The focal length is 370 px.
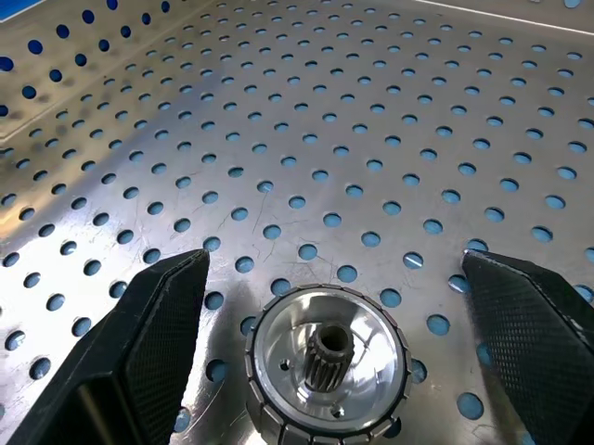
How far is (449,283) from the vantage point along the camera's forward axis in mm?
110

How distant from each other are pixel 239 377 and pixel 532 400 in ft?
0.23

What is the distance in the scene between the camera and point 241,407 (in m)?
0.10

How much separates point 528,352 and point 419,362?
0.100ft

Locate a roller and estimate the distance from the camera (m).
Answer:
(326, 363), 0.076 m

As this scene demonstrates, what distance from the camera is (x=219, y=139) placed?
0.507 feet

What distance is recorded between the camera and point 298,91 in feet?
0.55

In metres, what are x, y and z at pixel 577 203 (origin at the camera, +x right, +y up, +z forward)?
(0.096, 0.007, 0.120)

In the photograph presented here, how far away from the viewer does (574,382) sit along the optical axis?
0.06 meters

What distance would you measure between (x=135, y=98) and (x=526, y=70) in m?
0.18

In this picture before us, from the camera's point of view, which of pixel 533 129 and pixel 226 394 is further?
pixel 533 129

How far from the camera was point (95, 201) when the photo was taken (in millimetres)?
141

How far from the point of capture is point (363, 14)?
0.669 ft

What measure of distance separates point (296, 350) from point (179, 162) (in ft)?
0.32

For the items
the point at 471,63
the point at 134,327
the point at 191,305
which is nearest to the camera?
the point at 134,327

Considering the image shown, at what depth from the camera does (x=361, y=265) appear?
4.53 inches

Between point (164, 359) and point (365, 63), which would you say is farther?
point (365, 63)

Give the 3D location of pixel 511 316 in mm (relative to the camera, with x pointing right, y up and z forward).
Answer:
(49, -20, 80)
